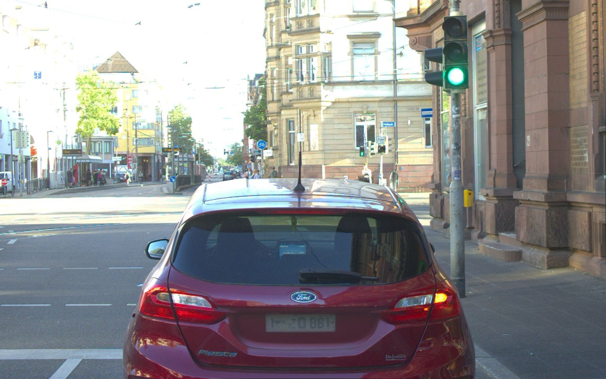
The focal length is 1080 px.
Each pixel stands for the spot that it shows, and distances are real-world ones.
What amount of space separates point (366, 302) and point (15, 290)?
9850 mm

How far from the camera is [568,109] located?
14.3 metres

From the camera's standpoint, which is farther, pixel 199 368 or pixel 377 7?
pixel 377 7

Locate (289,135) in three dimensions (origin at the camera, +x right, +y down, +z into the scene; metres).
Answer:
(-0.84, -3.55, 77.36)

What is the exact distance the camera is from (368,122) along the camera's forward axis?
206ft

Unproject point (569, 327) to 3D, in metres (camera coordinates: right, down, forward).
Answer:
(2.42, 1.27, 9.73)

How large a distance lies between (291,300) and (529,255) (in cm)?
1125

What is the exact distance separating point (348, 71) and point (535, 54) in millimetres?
45564

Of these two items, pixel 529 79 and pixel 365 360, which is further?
pixel 529 79

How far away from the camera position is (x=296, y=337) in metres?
4.65

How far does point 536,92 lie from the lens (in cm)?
1532

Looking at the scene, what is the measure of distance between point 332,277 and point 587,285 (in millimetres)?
8814

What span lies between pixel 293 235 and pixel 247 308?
1.25 feet

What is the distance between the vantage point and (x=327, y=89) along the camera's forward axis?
62.1 metres

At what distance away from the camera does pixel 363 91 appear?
6248cm

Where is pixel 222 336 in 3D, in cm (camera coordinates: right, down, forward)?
(-34, 64, 465)

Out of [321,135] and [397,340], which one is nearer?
[397,340]

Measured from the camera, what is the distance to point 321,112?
207 feet

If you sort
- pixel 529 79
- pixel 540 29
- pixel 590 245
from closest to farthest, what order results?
pixel 590 245 < pixel 540 29 < pixel 529 79

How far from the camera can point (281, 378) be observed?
4654 mm

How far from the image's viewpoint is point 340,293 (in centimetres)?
470

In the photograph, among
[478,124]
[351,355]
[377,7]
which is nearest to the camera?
[351,355]

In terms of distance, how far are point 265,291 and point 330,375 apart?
1.50 ft
